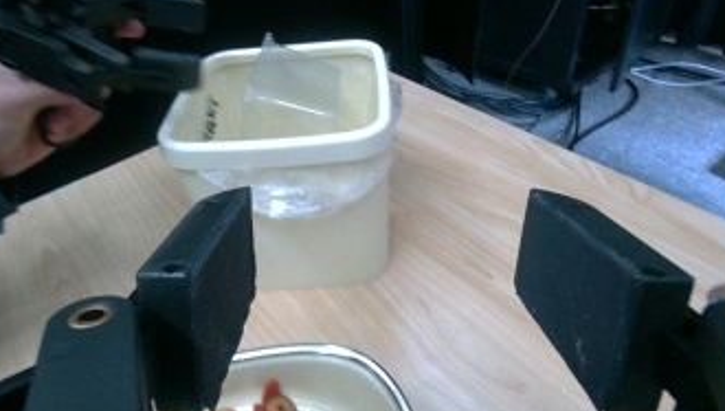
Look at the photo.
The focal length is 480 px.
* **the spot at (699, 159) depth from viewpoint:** 55.7 inches
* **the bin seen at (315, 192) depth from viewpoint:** 12.1 inches
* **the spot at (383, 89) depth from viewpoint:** 13.4 inches
